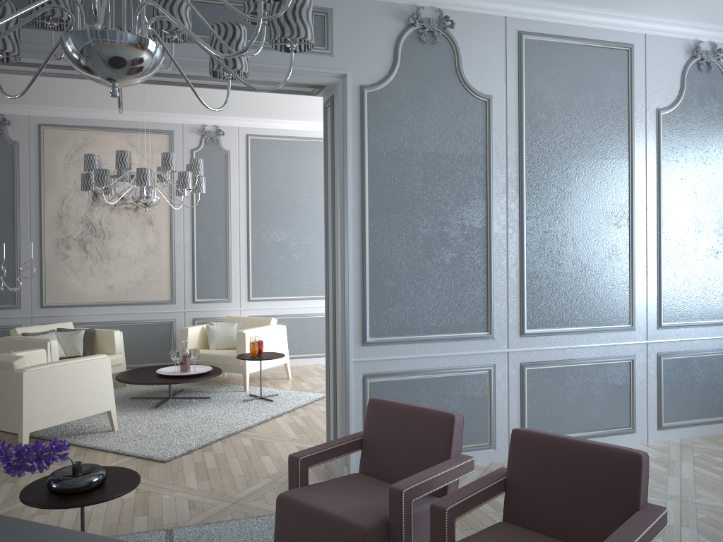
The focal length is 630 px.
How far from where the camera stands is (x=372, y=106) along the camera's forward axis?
348 centimetres

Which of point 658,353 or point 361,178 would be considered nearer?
point 361,178

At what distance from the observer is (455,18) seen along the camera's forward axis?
364 cm

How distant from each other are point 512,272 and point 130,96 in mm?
4035

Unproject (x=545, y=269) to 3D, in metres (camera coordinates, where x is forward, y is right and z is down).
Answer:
(3.83, 1.13, 0.06)

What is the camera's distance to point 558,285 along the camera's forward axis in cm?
386

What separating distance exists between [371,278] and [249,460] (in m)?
1.38

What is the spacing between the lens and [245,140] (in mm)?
6876

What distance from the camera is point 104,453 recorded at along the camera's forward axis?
3969 millimetres

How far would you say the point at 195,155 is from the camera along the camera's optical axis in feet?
22.0

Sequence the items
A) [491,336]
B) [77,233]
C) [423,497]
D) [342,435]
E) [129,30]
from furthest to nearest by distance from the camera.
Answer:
[77,233]
[491,336]
[342,435]
[423,497]
[129,30]

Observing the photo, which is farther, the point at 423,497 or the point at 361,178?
the point at 361,178

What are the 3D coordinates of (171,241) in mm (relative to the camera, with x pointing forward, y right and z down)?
(6635, -2017, -202)

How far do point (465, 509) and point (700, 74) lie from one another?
3.57 m

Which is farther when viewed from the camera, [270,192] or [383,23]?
[270,192]

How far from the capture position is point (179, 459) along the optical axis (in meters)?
3.85

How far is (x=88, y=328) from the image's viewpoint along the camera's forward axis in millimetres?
6046

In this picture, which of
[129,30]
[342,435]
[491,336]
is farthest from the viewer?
[491,336]

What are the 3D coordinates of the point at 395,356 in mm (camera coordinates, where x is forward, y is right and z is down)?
(3527, 189, 545)

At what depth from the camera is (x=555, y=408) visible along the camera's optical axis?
3857mm

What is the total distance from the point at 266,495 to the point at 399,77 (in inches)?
93.5

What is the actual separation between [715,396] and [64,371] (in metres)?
4.36

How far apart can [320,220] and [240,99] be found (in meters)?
1.72
